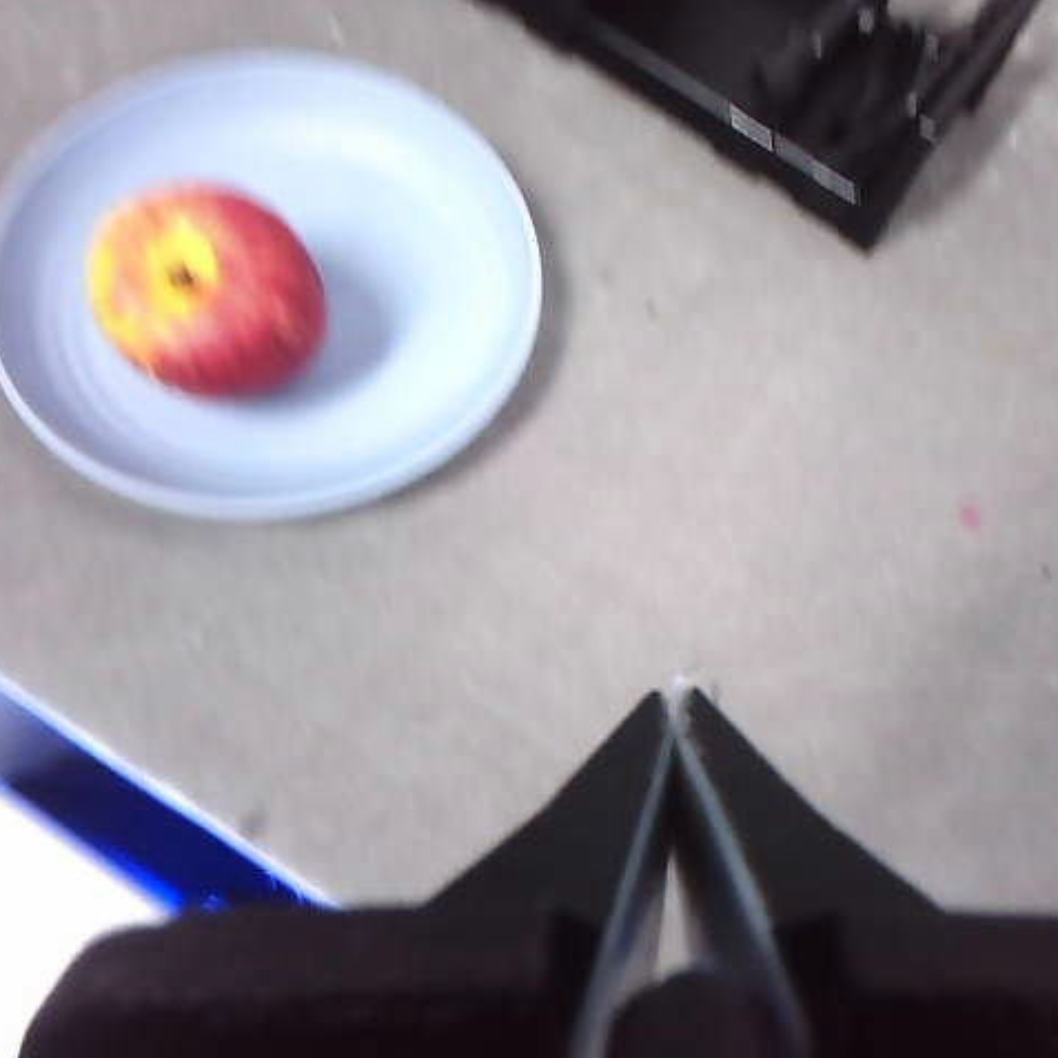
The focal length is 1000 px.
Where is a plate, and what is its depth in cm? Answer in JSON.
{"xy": [411, 220], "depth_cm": 41.5}
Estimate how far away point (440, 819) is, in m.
0.34
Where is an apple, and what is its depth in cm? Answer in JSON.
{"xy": [205, 287], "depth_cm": 32.9}
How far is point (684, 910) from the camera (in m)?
0.12
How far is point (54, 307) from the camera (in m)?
0.38
